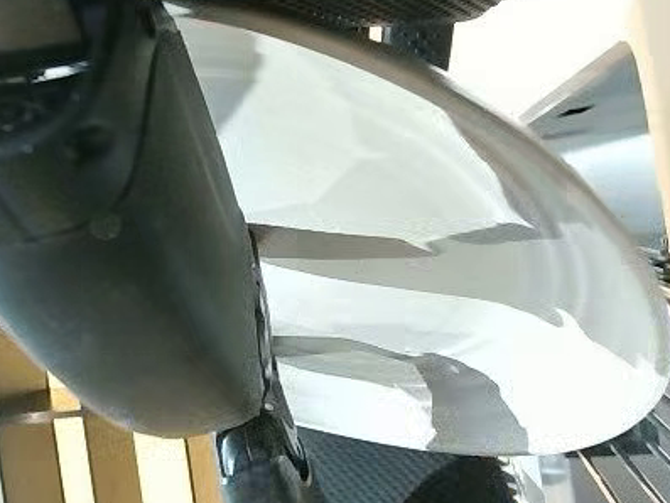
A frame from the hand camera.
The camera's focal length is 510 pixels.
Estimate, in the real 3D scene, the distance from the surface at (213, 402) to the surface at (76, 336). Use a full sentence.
The actual distance between the surface at (213, 402) and the surface at (76, 336) is close to 1.1 inches.
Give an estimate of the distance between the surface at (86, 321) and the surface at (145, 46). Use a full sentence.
From the surface at (86, 321) to the surface at (145, 46) it is 1.4 inches.
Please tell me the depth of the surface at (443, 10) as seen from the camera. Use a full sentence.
The camera is separated from the surface at (443, 10) by 2.6 inches.
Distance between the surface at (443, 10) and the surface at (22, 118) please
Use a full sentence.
The actual distance between the surface at (443, 10) and the surface at (22, 118) is close to 2.0 inches.
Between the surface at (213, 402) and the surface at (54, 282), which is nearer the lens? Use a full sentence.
Checking the surface at (54, 282) against the surface at (213, 402), the one with less depth is the surface at (54, 282).
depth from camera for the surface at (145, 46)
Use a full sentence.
From the lens, the surface at (145, 46) is about 2.0 inches away.
